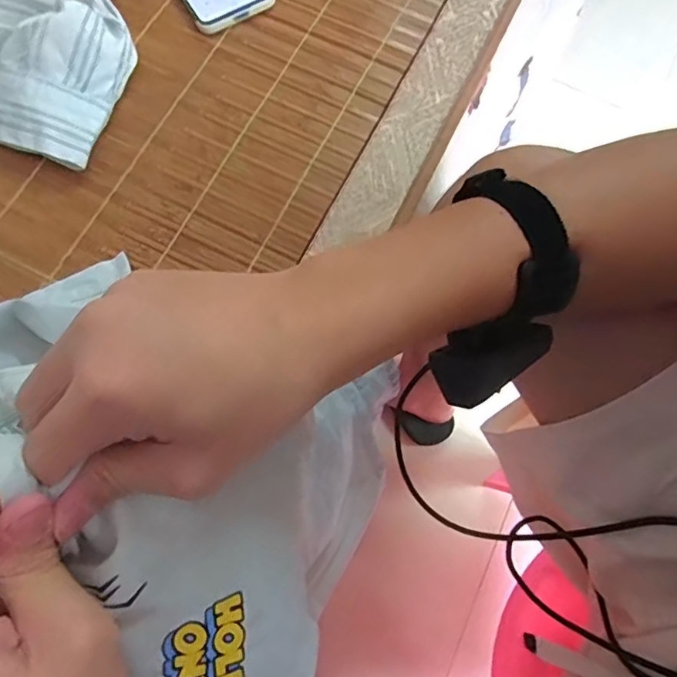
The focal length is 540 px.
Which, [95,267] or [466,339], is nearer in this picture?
[466,339]

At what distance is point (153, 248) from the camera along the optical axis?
39.7 cm

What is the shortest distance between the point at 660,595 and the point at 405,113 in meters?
0.409

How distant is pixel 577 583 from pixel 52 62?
2.057 feet

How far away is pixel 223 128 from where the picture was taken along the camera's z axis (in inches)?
16.89

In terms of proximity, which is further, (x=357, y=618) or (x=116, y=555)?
(x=357, y=618)

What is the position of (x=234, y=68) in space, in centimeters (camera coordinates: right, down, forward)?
(-8.9, -23.0, 44.4)

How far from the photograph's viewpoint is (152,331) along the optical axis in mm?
194

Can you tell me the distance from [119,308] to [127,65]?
1.052 ft

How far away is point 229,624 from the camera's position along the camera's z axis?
0.249m

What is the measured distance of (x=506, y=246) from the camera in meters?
0.245

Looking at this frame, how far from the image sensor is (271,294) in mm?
223

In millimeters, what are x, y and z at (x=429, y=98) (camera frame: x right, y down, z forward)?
(77, -204, 449)

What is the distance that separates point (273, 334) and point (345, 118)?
0.291 metres

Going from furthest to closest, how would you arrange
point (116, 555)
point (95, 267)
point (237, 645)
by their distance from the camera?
point (95, 267), point (237, 645), point (116, 555)

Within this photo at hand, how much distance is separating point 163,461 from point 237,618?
98 millimetres

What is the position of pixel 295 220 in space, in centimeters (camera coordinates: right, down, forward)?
(-3.3, -9.1, 40.9)

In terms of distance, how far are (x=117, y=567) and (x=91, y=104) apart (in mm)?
343

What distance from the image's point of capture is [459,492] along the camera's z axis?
0.819 meters

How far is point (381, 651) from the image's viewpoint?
0.748 meters

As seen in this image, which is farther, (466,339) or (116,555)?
(466,339)

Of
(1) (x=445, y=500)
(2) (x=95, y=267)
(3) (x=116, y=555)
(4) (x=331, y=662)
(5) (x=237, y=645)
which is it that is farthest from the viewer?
(1) (x=445, y=500)

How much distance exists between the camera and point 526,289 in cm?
25.7
